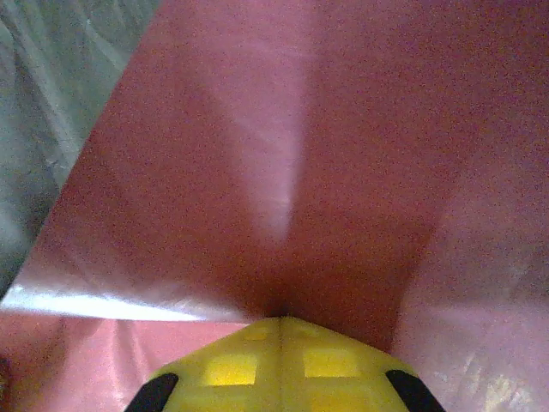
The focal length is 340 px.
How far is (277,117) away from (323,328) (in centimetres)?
5.1

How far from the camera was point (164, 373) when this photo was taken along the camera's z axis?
0.06 metres

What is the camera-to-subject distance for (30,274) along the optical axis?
100 millimetres

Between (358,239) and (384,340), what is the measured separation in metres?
0.03

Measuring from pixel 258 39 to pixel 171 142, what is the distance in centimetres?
3.0

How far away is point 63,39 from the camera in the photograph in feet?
0.26

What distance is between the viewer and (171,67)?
69 millimetres

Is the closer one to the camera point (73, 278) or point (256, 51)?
point (256, 51)

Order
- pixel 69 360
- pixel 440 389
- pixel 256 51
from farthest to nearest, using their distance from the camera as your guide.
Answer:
pixel 69 360
pixel 440 389
pixel 256 51

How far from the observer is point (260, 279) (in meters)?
0.09

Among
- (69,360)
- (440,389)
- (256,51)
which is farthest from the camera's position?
(69,360)

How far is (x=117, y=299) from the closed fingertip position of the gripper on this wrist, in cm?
4.9

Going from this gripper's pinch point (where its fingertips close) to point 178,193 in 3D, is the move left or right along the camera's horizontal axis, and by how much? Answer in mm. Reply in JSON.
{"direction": "left", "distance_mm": 25}

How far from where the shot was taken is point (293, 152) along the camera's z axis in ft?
0.23

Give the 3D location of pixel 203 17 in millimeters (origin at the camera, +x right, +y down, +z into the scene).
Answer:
(-14, -35, 63)

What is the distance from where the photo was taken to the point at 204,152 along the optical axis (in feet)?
0.24

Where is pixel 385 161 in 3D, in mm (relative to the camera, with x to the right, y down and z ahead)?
(21, -9, 65)

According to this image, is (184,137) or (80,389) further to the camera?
(80,389)

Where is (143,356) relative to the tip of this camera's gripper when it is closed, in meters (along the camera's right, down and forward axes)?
(-0.044, 0.013, 0.013)

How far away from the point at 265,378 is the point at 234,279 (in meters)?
0.03

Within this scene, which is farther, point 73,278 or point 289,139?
point 73,278

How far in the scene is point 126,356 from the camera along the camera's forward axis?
4.23 inches

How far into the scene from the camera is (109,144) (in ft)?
0.26

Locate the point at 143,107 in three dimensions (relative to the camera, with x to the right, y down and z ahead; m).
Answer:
(-0.030, -0.022, 0.074)

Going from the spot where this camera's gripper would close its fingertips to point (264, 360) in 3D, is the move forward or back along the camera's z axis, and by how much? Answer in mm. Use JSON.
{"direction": "back", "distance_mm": 25}

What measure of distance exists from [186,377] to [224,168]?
43 mm

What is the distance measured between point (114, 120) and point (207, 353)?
56 millimetres
